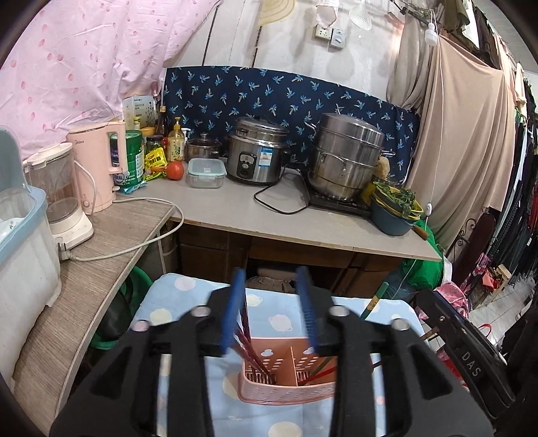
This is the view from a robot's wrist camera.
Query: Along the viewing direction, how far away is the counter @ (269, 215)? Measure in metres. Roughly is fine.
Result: Approximately 0.68 m.
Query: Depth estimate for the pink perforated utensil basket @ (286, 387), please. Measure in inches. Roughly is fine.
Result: The pink perforated utensil basket @ (286, 387) sits about 6 in away.
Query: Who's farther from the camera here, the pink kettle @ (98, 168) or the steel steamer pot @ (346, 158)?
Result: My answer is the steel steamer pot.
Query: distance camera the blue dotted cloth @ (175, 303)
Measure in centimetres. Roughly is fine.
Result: The depth is 37 cm.
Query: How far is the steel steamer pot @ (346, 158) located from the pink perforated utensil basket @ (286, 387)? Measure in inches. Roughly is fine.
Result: I get 28 in.
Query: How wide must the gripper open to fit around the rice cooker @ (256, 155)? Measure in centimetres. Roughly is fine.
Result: Close to 23 cm.
